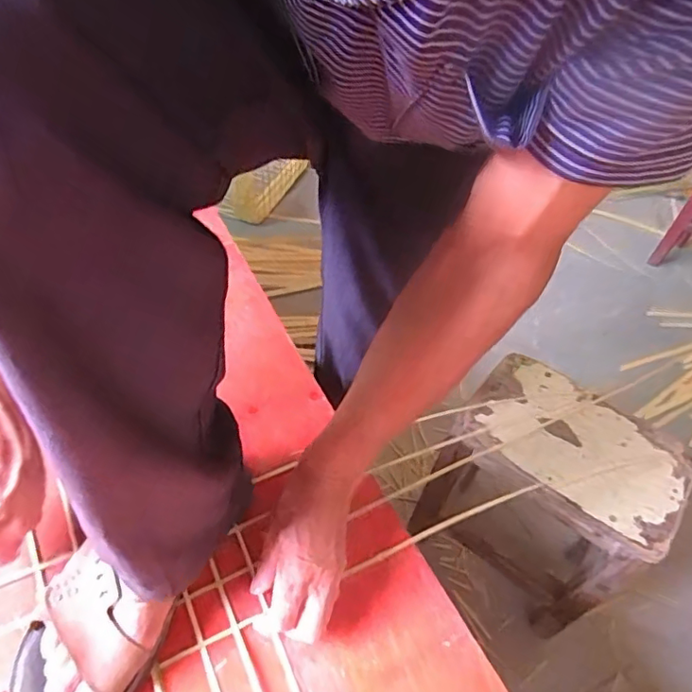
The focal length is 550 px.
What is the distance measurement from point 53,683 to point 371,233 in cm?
43.9

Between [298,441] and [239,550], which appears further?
[298,441]

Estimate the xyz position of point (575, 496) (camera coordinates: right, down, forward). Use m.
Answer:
(0.311, 0.205, 0.750)

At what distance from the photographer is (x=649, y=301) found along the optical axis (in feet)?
5.486

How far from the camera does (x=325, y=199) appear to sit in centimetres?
48.4

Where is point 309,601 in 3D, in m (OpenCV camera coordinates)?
(-0.029, 0.204, 0.437)

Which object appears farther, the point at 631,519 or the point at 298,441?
the point at 631,519

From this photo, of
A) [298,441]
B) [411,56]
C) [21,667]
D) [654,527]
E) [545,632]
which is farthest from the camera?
[545,632]

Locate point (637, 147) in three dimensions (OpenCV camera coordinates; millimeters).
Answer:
(132, -90, 252)

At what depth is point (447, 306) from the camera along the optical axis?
0.371 metres

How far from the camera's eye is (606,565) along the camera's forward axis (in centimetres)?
76.7

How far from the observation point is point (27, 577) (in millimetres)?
471

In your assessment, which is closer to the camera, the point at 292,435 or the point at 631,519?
the point at 292,435

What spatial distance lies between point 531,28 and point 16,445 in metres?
0.419

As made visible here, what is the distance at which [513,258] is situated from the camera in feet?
1.134

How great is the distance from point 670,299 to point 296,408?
1.470 meters

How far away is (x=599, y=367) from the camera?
5.053 ft

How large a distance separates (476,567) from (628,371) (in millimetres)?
783

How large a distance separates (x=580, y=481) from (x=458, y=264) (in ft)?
1.746

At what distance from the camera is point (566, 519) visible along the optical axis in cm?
76.8

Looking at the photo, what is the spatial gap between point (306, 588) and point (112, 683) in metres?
0.154

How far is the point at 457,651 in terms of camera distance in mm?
470

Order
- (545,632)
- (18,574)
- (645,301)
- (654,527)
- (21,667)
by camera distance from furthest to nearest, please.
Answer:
1. (645,301)
2. (545,632)
3. (654,527)
4. (18,574)
5. (21,667)
